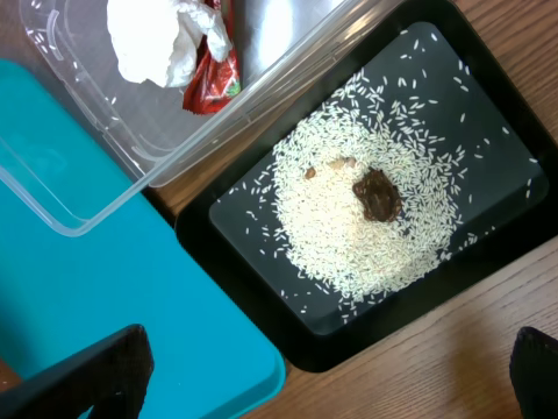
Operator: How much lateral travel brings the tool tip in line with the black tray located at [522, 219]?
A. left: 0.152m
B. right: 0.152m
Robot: B
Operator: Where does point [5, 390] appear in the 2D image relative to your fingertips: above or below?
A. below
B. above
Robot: A
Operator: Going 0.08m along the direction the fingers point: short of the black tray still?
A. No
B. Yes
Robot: B
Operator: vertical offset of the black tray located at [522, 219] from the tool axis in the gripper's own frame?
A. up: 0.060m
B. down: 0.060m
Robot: B
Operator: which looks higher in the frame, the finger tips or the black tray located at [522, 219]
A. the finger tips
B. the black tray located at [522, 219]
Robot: B
